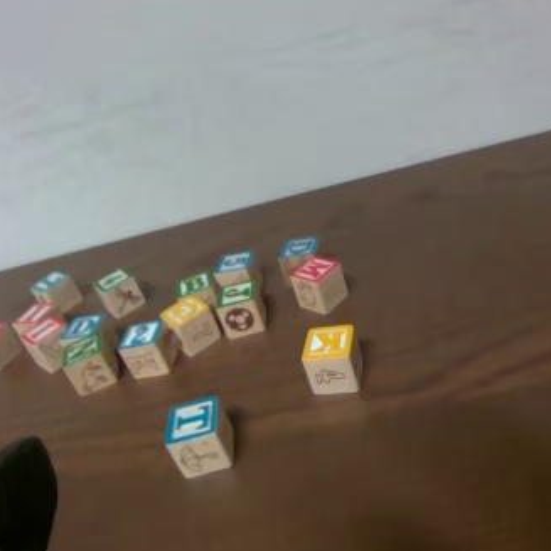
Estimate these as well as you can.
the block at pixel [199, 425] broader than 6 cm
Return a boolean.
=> false
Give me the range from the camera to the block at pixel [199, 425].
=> 30.7 cm
